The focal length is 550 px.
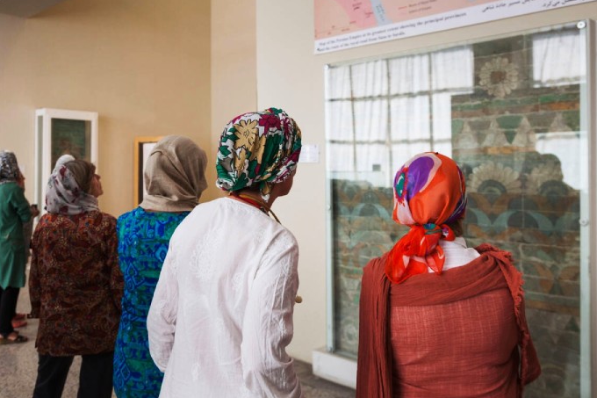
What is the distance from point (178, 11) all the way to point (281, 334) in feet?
34.2

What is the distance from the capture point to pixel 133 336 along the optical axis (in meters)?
1.97

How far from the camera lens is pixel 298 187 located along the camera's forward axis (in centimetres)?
370

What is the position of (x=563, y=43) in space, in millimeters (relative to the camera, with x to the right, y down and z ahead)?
(1196, -703, 2510)

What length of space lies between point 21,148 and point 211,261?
8390 millimetres

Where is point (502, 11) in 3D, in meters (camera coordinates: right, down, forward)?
(1.00, -0.91, 2.71)

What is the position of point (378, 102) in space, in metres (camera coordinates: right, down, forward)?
(0.47, -0.57, 3.23)

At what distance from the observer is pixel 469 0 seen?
281 centimetres

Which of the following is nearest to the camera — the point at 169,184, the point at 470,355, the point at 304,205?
the point at 470,355

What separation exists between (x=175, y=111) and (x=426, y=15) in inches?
324

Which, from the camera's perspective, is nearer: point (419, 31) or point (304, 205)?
point (419, 31)

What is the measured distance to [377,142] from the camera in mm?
3249

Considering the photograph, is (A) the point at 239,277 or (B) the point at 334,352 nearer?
(A) the point at 239,277

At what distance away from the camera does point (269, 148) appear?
1.32 m

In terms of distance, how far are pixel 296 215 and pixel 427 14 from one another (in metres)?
1.51

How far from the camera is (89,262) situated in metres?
2.34

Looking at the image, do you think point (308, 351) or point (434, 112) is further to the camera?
point (308, 351)

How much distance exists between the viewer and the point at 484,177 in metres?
2.80

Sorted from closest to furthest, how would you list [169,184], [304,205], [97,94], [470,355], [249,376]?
[249,376] → [470,355] → [169,184] → [304,205] → [97,94]

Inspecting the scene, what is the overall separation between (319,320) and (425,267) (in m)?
2.21

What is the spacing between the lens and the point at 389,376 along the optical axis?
153 cm

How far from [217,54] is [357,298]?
8663mm

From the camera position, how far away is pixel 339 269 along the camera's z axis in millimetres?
3468
